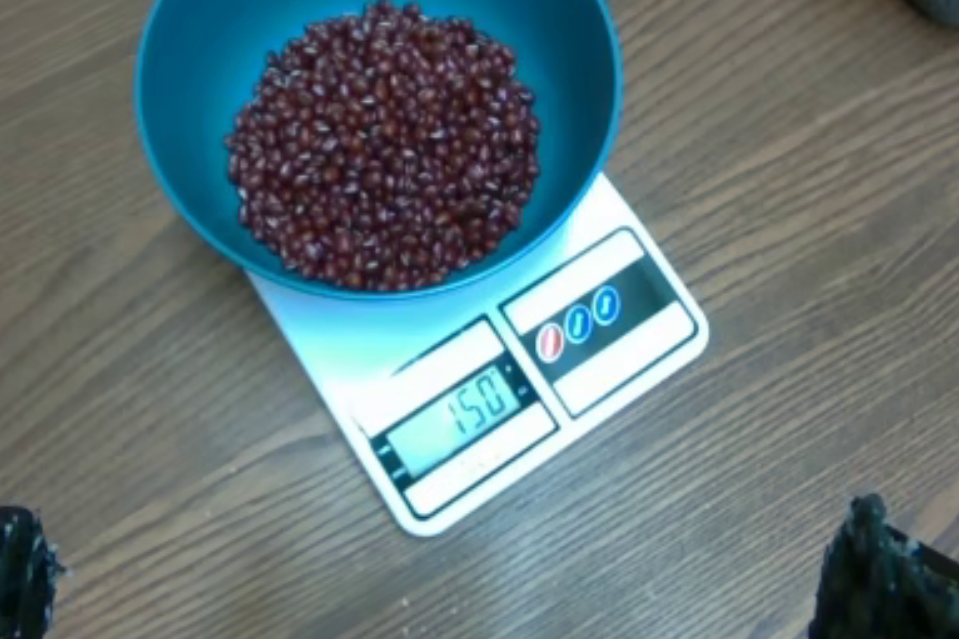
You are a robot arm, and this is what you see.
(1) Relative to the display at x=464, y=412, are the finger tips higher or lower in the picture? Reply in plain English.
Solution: The finger tips are lower in the picture.
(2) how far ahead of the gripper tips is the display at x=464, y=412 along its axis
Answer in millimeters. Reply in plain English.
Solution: To be level with the display at x=464, y=412, the gripper must still advance 199 mm.
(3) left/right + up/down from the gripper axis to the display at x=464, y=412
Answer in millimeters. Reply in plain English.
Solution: The sideways and vertical offset from the gripper's axis to the display at x=464, y=412 is 7 mm to the right and 124 mm down.
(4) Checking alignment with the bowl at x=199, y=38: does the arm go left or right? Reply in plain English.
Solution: To line up with the bowl at x=199, y=38, the gripper must shift left.
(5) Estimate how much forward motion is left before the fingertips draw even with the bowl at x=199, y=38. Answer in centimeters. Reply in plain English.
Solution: The remaining forward travel before the fingers are even with the bowl at x=199, y=38 is 24.4 cm.
